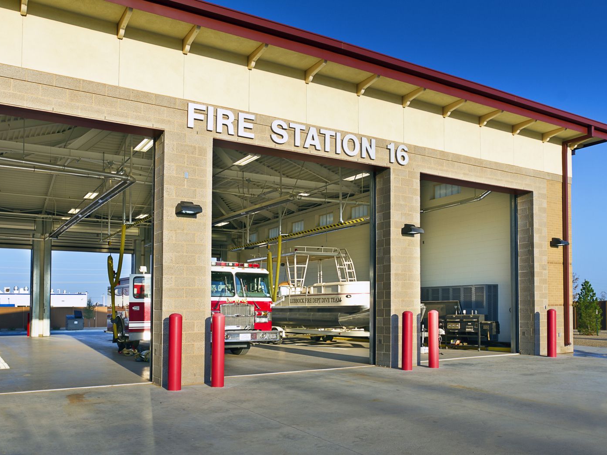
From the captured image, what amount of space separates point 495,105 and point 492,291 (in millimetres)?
6589

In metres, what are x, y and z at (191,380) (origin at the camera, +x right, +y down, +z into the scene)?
(-1.80, 2.45, 9.03)

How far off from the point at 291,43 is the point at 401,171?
148 inches

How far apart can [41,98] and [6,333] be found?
2547 cm

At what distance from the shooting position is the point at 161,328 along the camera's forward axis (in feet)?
29.3

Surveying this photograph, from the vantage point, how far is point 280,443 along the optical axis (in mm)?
5472

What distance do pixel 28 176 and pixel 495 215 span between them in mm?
16717

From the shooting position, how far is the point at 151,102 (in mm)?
9246

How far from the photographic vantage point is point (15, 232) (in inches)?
1139

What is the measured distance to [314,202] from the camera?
25.7 meters

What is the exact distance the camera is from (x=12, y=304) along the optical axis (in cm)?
5186

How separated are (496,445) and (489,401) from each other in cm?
248

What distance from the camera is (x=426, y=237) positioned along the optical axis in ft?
68.1

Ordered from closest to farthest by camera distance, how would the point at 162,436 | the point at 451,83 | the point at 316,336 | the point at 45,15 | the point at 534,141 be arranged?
1. the point at 162,436
2. the point at 45,15
3. the point at 451,83
4. the point at 534,141
5. the point at 316,336

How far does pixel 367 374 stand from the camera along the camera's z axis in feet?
34.8

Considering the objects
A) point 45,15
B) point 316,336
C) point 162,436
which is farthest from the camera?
point 316,336

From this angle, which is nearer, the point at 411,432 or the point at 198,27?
the point at 411,432

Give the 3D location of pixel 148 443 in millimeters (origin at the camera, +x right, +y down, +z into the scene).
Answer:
(-1493, 2081, 5405)

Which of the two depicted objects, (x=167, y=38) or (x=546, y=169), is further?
(x=546, y=169)

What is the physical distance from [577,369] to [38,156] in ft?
52.8

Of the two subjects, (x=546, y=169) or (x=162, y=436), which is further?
(x=546, y=169)

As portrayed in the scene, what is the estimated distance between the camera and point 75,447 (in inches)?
206

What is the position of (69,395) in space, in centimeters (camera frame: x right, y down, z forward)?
(-336, 241, 801)
